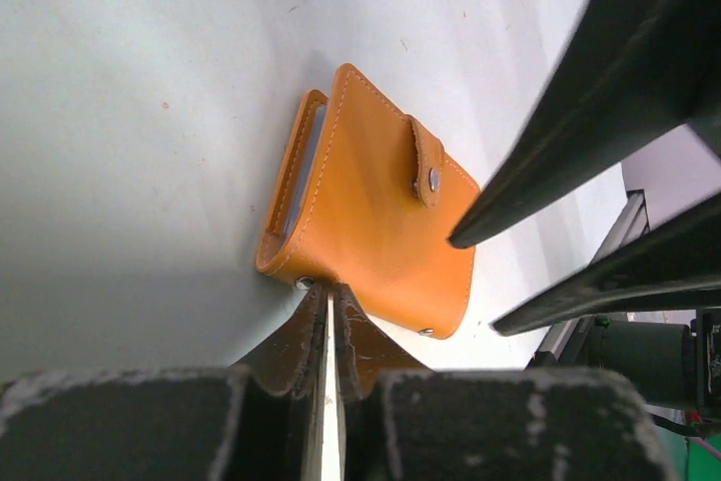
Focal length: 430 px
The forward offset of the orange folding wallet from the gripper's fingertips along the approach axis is 3.1 centimetres.
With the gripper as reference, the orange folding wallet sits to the right.
